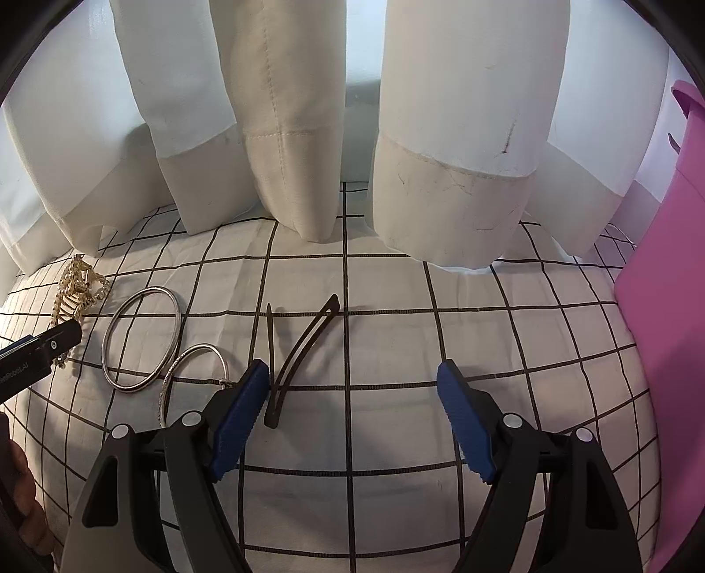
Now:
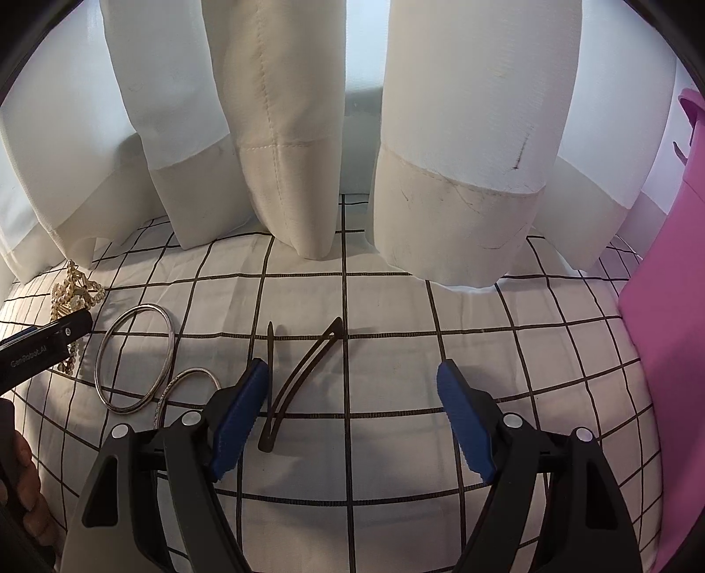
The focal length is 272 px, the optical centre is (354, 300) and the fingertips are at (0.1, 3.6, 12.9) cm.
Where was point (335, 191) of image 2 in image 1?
[336, 178]
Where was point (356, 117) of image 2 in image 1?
[357, 108]
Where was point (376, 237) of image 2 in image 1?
[375, 221]
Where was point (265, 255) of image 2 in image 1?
[269, 239]
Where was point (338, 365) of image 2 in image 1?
[338, 339]
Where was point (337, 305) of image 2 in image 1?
[338, 284]
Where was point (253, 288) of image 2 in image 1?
[258, 270]
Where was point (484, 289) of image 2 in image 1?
[479, 270]
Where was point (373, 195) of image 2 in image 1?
[372, 181]
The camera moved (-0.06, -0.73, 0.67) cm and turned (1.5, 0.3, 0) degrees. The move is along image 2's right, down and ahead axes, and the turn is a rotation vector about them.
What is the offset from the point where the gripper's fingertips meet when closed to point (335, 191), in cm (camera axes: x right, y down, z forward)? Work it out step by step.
Match in image 1: (336, 178)
Lens distortion: small
Corrected for the turn = (336, 178) rotated by (-1.5, -0.3, 0) degrees = (335, 186)
Parallax in y = 186 - 191 = -5 px, too small to triangulate
Estimated depth ≈ 13.6 cm
Right of the camera ≈ -1.0 cm
Down from the camera ≈ -5.8 cm
Offset = (right, down, depth) - fingertips = (-1.0, -5.8, 13.6) - (0.1, 3.6, 12.9) = (-1.1, -9.4, 0.7) cm
Between the fingers? no
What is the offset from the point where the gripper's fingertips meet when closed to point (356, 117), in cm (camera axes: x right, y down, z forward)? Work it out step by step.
Match in image 1: (357, 108)
Lens distortion: too large to triangulate
Estimated depth ≈ 15.4 cm
Right of the camera ≈ 0.2 cm
Down from the camera ≈ -12.4 cm
Offset = (right, down, depth) - fingertips = (0.2, -12.4, 15.4) - (0.1, 3.6, 12.9) = (0.1, -16.0, 2.5) cm
Between the fingers? no
